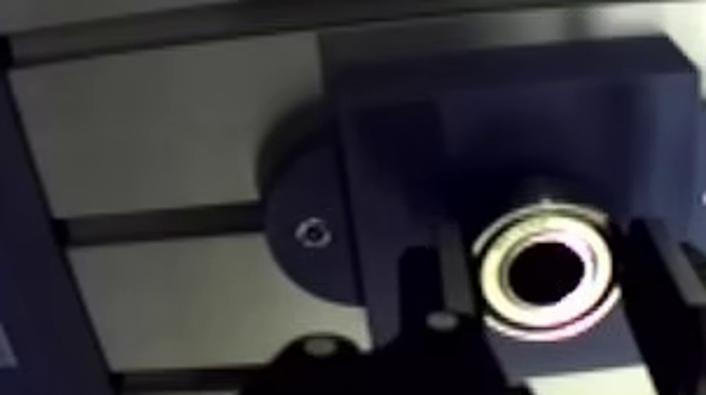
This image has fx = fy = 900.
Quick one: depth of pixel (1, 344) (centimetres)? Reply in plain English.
The depth is 23.3 centimeters.

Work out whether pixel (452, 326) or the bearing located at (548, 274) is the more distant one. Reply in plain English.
That would be the bearing located at (548, 274).

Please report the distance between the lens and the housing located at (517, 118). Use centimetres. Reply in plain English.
Close to 17.7 centimeters.

